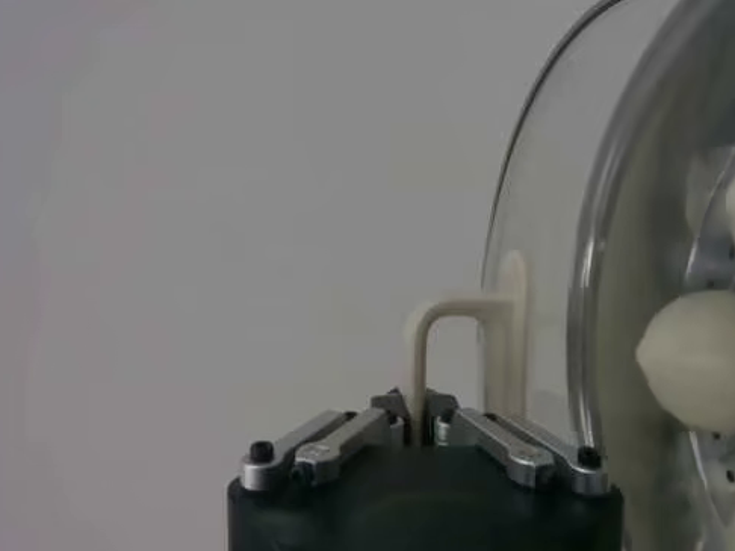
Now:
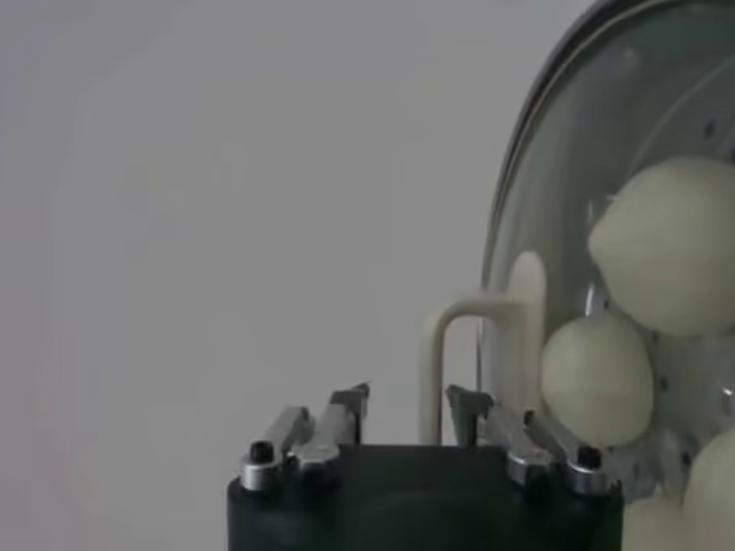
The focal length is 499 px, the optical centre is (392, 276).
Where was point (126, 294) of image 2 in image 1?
[187, 280]
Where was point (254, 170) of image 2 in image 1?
[317, 156]
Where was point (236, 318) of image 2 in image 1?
[295, 306]
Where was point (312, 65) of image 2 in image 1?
[376, 51]
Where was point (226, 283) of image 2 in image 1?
[285, 271]
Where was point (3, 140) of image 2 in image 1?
[73, 125]
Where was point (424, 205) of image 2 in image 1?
[487, 192]
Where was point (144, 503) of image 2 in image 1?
[199, 492]
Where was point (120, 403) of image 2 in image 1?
[178, 390]
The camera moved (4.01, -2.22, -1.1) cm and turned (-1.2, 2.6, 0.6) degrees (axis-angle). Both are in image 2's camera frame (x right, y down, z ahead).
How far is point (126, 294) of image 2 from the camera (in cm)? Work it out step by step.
In image 1: (187, 280)
Lens distortion: small
With the camera's turn undone = (187, 280) rotated by (1.2, -2.6, -0.6) degrees = (160, 272)
Disparity in x = 160 - 126 = 34 px
Pixels from centre = 160 - 392 = -232 px
Depth = (focal length · move right - pixels from centre · move ahead) / disparity = (499 · 4.01 - (-232) · (-1.1)) / 34 = (2000.99 - 255.2) / 34 = 1745.79 / 34 = 51.3 cm
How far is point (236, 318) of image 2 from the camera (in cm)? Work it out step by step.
In image 1: (295, 306)
Lens distortion: small
With the camera's turn undone = (295, 306) rotated by (1.2, -2.6, -0.6) degrees = (272, 297)
Disparity in x = 272 - 236 = 36 px
Pixels from centre = 272 - 392 = -120 px
Depth = (focal length · move right - pixels from centre · move ahead) / disparity = (499 · 4.01 - (-120) · (-1.1)) / 36 = (2000.99 - 132) / 36 = 1868.99 / 36 = 51.9 cm
